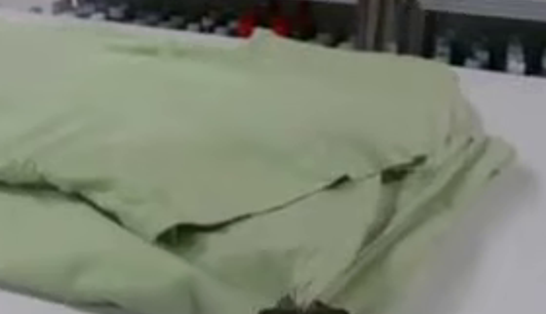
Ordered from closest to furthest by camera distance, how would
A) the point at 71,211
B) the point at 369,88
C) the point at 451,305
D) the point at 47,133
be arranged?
1. the point at 451,305
2. the point at 71,211
3. the point at 47,133
4. the point at 369,88

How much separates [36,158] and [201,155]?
9.5 centimetres

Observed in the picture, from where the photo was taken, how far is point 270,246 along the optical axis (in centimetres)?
30.7

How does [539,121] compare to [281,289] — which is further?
[539,121]

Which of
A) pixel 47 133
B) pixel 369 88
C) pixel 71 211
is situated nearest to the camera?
pixel 71 211

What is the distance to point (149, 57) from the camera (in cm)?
56.1

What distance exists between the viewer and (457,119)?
0.43m

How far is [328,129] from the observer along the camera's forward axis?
41.5 centimetres

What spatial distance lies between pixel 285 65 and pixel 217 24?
104.5 cm

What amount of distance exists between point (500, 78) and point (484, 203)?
0.699ft

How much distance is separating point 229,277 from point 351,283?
56 millimetres

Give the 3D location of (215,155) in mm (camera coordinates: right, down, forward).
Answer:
(-34, -1, 390)

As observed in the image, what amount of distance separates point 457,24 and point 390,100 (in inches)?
41.21

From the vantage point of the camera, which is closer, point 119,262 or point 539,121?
point 119,262

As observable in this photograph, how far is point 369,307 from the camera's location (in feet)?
0.92

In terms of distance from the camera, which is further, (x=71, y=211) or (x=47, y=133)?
(x=47, y=133)

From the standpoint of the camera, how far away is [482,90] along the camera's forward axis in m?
0.51

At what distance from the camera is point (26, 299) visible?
27.7 cm

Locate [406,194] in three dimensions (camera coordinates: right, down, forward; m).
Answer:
(0.074, 0.021, 0.354)

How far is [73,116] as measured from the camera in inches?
17.28

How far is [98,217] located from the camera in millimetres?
333

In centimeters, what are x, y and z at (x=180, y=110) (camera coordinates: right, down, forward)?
(-6.5, -3.2, 45.6)

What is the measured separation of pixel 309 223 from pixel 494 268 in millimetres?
91
